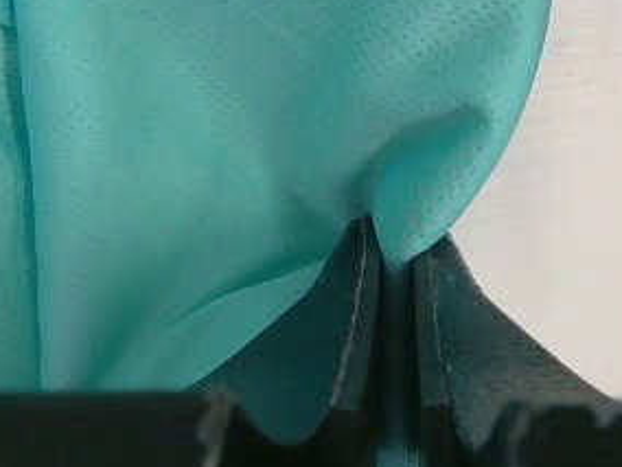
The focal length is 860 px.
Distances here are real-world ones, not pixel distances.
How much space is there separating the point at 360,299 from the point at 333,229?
48 millimetres

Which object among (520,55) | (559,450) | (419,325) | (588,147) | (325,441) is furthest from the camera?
(588,147)

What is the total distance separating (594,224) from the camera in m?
0.236

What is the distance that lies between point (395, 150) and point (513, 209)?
3.28 inches

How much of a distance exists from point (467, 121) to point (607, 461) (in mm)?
109

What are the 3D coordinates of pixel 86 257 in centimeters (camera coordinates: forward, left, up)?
(15.1, 3.8, -0.4)

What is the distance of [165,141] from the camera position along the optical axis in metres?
0.146

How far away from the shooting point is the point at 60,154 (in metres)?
0.143

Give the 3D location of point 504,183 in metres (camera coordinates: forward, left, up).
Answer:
(0.211, -0.048, 0.013)

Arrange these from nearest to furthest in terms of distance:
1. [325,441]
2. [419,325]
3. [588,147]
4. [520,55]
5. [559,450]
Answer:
[559,450], [325,441], [419,325], [520,55], [588,147]

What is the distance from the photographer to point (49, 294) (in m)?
0.152

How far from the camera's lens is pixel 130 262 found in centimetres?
15.4

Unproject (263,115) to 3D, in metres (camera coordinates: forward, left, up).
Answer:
(0.147, 0.008, 0.020)

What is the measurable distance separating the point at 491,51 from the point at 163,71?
0.054 meters

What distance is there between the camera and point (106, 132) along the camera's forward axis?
5.64 inches

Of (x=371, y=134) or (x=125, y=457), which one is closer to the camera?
(x=125, y=457)

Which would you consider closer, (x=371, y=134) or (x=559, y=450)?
(x=559, y=450)

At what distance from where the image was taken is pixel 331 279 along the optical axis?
0.116 meters

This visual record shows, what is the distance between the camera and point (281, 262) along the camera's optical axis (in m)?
0.161

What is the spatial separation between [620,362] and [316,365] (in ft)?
0.636

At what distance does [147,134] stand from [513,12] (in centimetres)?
6.3

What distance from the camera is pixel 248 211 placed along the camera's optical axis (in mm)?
156
